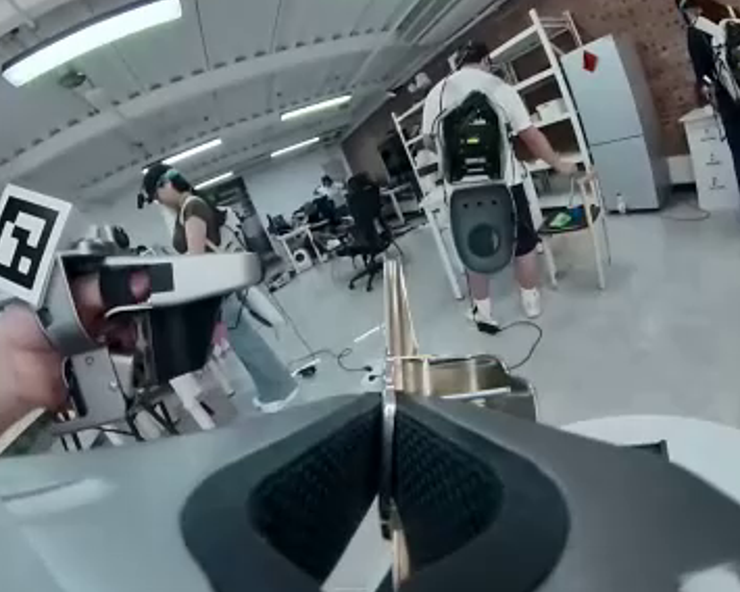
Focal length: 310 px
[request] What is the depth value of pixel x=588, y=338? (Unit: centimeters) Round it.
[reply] Approximately 135 cm
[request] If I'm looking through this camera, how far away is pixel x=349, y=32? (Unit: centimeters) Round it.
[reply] Approximately 284 cm
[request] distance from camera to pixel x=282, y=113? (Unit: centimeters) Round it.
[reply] Approximately 400 cm
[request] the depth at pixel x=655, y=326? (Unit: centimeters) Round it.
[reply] Approximately 116 cm
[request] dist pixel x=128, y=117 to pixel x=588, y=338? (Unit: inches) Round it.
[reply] Approximately 164 in
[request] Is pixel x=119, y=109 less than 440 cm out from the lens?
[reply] Yes
